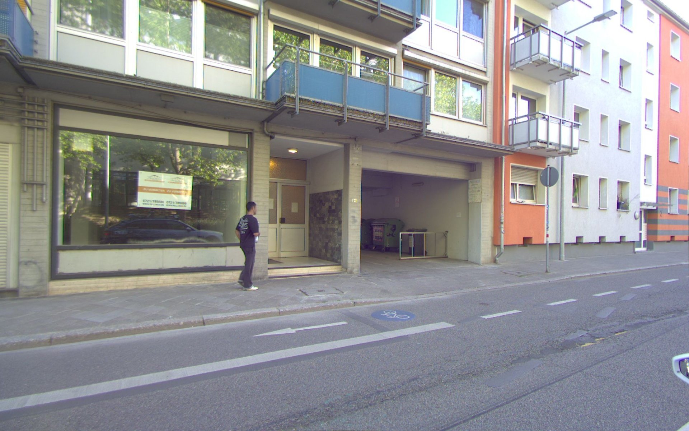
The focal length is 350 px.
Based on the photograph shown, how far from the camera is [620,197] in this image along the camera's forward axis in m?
17.2

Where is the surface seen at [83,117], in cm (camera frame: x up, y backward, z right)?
(182, -662, -494)

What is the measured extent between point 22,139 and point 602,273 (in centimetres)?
1455

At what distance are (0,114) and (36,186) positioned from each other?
1.27m

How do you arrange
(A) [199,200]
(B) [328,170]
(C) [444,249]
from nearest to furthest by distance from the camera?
(B) [328,170] < (C) [444,249] < (A) [199,200]

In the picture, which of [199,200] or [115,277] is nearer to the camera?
[115,277]

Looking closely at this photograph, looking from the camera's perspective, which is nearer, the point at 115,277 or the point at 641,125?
the point at 115,277

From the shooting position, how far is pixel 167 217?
19799 mm

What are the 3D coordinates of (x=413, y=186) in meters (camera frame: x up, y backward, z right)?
(1.32, -15.24, 2.86)

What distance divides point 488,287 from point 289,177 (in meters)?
6.57

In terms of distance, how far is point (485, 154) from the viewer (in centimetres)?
1222

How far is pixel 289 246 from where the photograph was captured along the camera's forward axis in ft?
37.0

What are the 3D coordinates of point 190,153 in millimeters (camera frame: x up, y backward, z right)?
(1584, -9070, -4018)

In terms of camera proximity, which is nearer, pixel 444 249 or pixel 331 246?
pixel 331 246

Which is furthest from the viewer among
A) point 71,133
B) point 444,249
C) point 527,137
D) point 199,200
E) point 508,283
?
point 199,200

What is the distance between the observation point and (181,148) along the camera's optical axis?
322 inches

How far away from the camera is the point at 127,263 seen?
7031 mm

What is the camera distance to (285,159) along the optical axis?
11211 mm

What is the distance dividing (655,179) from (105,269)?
24.5 metres

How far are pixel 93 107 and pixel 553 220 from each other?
49.4ft

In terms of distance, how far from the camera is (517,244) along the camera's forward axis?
43.6ft

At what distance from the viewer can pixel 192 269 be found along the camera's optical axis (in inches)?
298

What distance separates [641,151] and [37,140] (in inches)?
937
